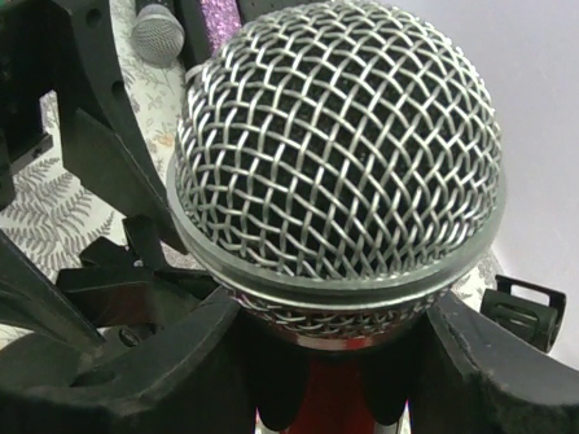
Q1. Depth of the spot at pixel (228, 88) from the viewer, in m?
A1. 0.080 m

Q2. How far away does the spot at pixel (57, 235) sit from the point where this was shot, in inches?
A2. 17.9 in

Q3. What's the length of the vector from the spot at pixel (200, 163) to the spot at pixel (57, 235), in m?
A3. 0.410 m

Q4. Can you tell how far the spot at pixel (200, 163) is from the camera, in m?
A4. 0.082 m

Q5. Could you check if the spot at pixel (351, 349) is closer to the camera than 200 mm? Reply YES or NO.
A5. YES

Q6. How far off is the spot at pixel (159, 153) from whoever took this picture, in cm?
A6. 53.8 cm

